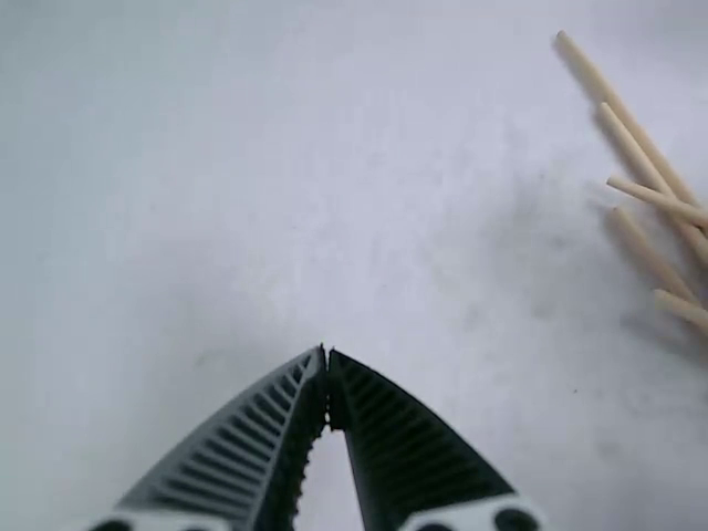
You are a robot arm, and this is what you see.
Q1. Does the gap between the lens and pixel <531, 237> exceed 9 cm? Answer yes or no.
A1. yes

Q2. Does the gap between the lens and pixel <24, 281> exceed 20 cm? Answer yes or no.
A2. yes

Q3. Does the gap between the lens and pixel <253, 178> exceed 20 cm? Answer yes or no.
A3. yes

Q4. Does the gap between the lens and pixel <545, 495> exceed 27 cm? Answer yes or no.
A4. no

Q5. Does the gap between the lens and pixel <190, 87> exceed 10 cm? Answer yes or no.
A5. yes

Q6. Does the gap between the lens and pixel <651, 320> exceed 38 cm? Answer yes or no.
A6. no

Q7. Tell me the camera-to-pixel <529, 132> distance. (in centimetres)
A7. approximately 22.3 cm

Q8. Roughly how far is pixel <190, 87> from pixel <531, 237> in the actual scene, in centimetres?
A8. approximately 20.9 cm

